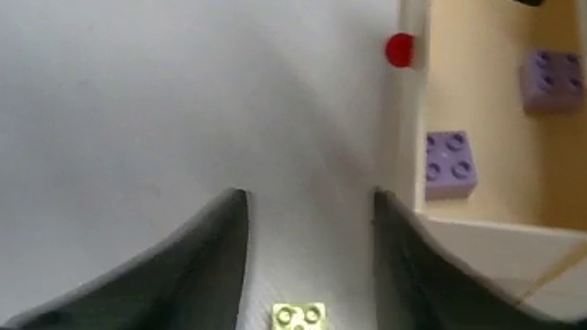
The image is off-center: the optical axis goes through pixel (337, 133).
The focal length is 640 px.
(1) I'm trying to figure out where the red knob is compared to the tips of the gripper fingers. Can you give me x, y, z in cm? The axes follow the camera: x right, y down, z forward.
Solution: (4.0, -6.5, 19.3)
